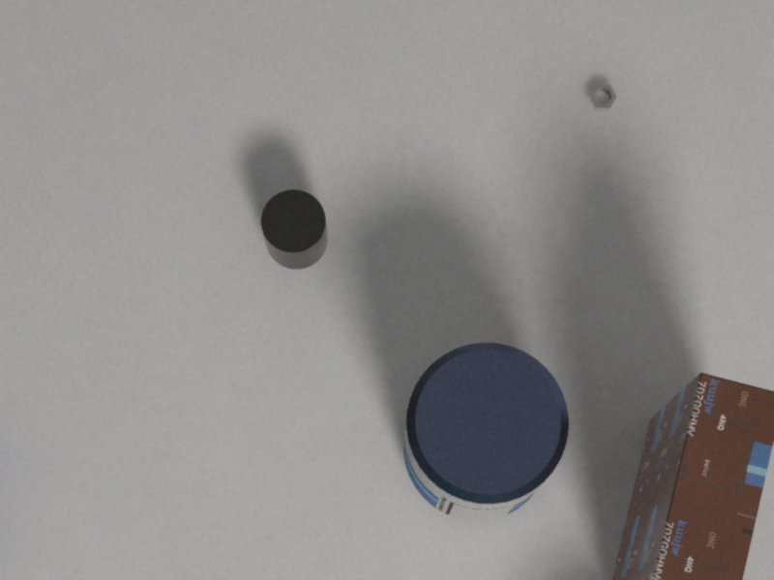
(1) Looking at this photo, what's the depth of point <767, 496>? Tell me briefly.
Solution: Estimated at 39.2 in.
(2) distance camera the nut located at <602, 89>
Answer in a sentence.
Solution: I'd say 40.6 in.
(3) Not the pixel distance, the real one: how far is the can located at <484, 430> from the nut located at <602, 89>? Tell me briefly.
Solution: Estimated: 9.1 in.
(4) What's the depth to point <156, 325>? Tell me briefly.
Solution: About 39.8 in.
